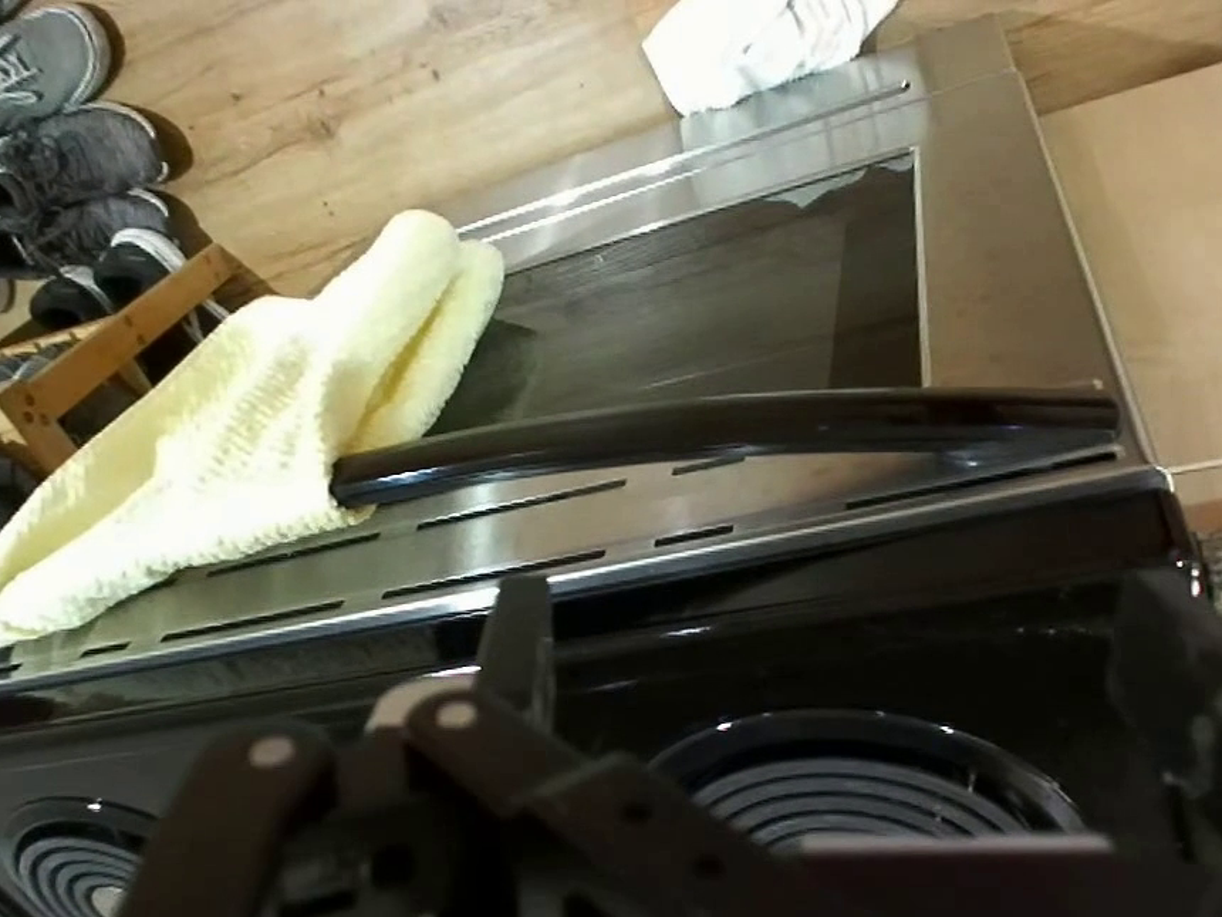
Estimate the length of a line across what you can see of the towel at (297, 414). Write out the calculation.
Physical size ≈ 41.0 cm
Endpoints: (52, 632), (489, 246)
Apparent size = √((489 - 52)² + (632 - 246)²) = 583 px
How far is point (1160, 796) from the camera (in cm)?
42.1
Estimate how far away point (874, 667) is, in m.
0.42
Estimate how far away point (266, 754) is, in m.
0.11
